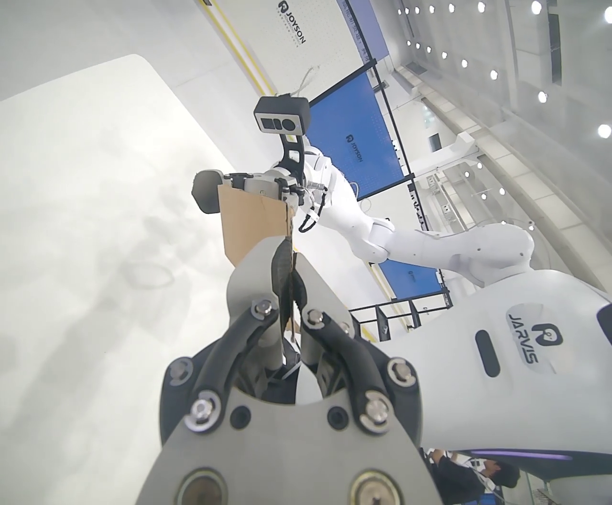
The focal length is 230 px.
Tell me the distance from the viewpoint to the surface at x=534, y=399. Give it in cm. Somewhere near 25.3 centimetres.
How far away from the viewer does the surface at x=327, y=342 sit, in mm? 80 millimetres.
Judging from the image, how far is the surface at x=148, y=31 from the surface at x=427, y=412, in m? Roughly 2.300 metres.
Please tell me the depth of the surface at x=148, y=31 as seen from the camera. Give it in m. The camera is 1.351 metres from the surface at x=148, y=31.
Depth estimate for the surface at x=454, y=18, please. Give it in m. It's roughly 4.032 metres from the lens.
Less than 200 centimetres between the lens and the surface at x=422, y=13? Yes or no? No.
